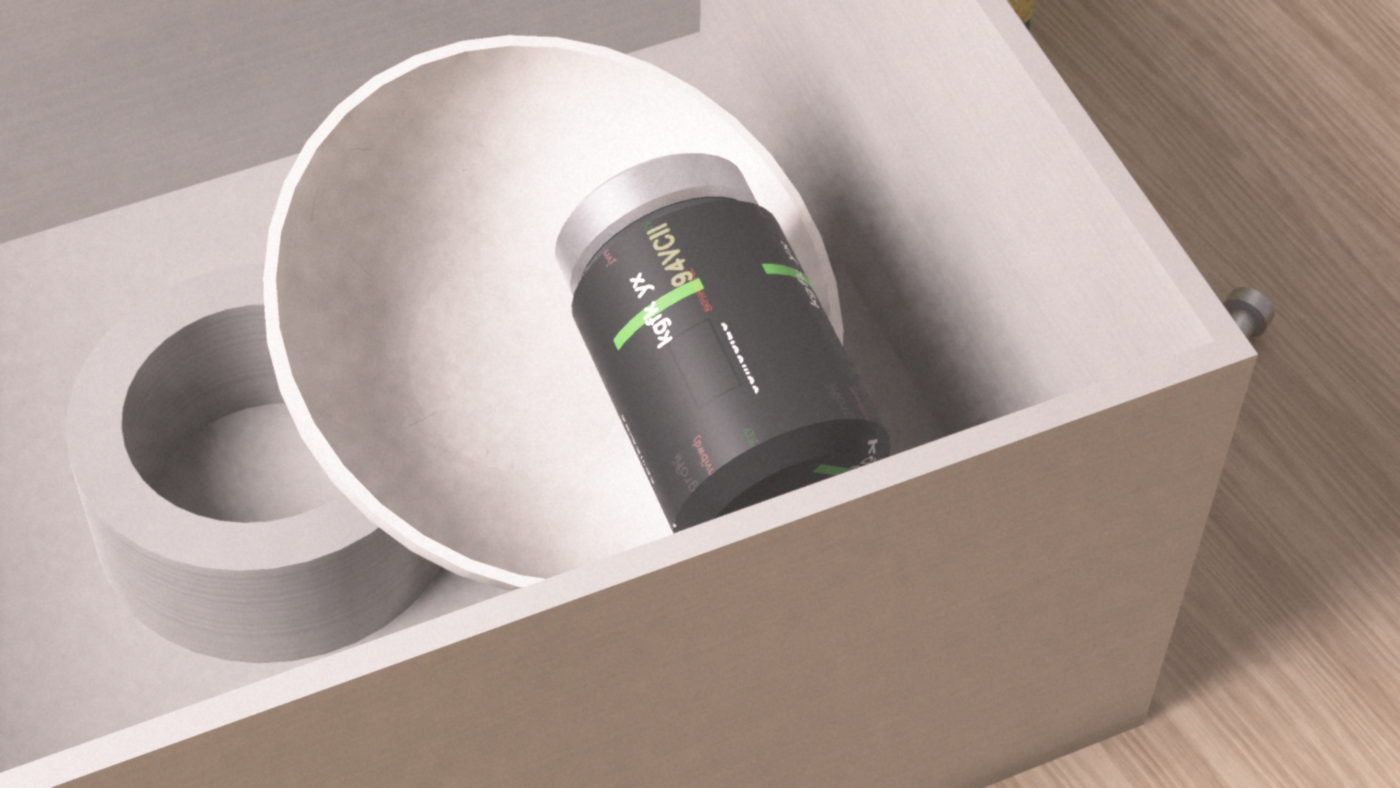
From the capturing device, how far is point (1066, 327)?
67.8cm

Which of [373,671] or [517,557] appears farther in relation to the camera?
[517,557]

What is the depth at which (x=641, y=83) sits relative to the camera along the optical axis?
732 millimetres

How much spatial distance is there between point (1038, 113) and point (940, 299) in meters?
0.114

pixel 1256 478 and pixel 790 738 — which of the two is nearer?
pixel 790 738

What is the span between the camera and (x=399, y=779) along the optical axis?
22.96 inches

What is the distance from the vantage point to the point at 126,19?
2.554ft

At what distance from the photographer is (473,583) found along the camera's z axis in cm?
75.5

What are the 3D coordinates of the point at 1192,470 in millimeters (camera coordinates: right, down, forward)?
(118, 18, 629)

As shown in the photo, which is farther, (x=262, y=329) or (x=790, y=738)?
(x=262, y=329)

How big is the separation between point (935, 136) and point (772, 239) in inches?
2.83

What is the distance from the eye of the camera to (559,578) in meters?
0.559

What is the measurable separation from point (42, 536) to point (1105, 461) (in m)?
0.326

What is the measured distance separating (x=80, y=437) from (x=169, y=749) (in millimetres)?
209

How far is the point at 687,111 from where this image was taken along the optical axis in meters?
0.735

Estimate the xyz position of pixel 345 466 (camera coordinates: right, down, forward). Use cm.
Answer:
(-9.3, 1.9, 68.6)

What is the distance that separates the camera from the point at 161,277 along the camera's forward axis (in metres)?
0.821

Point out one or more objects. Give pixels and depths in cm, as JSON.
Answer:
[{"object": "bowl", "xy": [476, 298], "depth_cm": 73.9}, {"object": "jar", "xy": [711, 340], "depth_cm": 65.0}]
